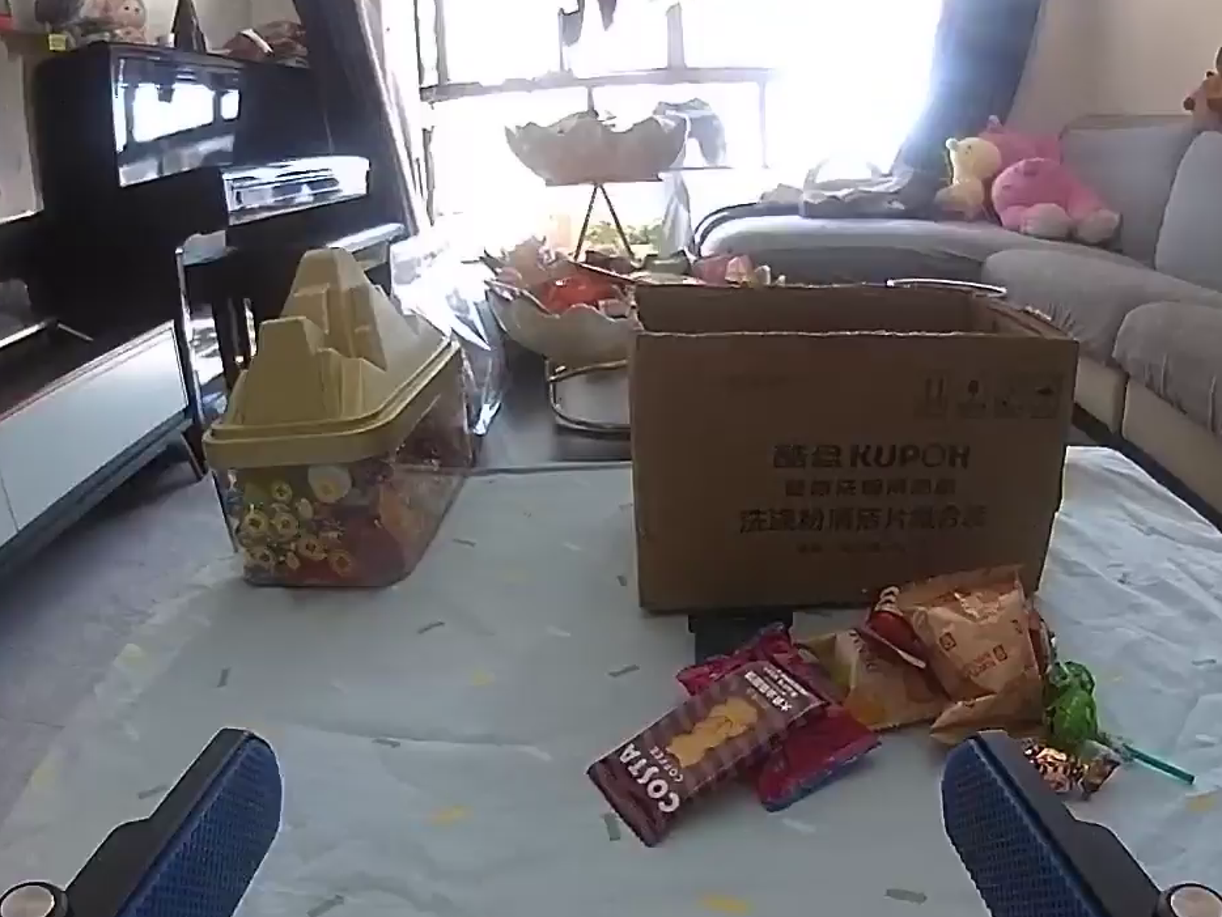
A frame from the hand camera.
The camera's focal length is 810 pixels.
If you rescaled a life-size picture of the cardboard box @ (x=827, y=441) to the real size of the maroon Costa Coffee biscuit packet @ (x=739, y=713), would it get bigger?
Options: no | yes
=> no
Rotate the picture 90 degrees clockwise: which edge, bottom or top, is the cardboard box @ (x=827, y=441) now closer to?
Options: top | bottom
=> bottom
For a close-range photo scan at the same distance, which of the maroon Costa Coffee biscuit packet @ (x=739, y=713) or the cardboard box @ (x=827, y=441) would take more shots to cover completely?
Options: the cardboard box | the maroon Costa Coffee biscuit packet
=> the cardboard box
